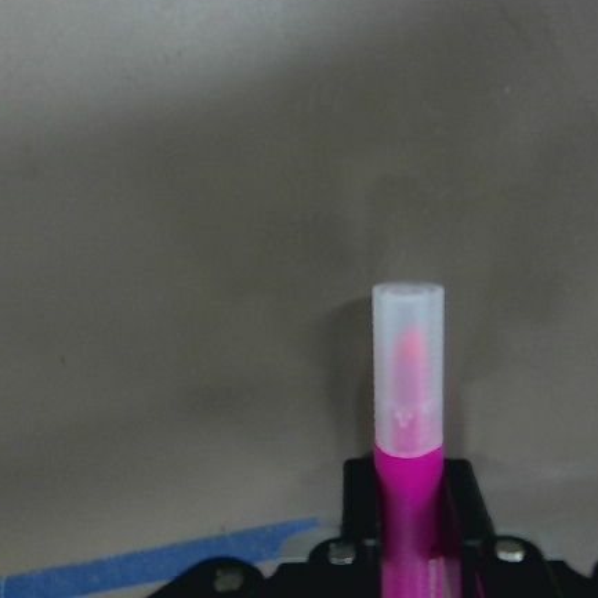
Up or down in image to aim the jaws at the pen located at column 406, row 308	up
